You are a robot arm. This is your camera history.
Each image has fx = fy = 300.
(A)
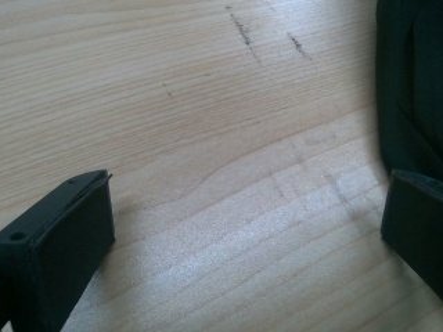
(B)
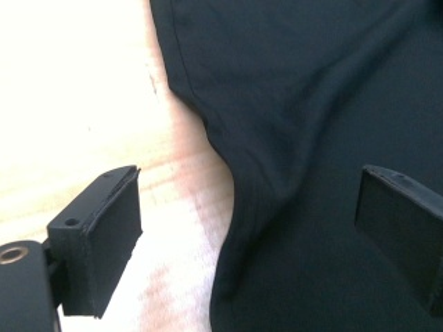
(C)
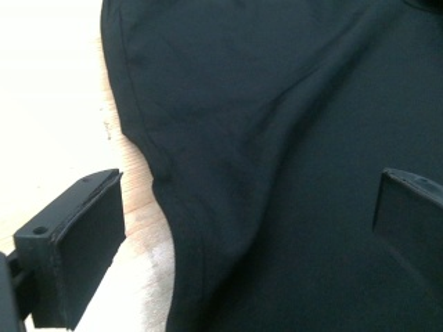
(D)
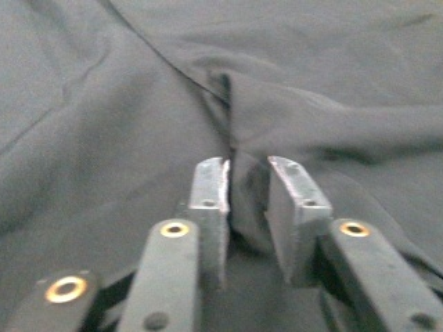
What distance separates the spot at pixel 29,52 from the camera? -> Maybe 14.9 cm.
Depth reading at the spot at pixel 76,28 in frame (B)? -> 21.6 cm from the camera.
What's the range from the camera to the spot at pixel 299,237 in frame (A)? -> Around 9.8 cm.
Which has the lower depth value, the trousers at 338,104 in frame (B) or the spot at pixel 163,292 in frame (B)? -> The spot at pixel 163,292 in frame (B) sits closer.
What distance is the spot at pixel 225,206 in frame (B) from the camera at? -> Looks like 14.6 cm.
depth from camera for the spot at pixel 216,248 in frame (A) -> 9.6 cm from the camera.
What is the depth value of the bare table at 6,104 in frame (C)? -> 19.4 cm.
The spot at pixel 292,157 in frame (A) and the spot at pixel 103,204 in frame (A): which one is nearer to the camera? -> The spot at pixel 103,204 in frame (A) is nearer.
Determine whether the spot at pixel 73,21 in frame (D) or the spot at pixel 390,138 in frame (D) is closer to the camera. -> It's the spot at pixel 390,138 in frame (D).
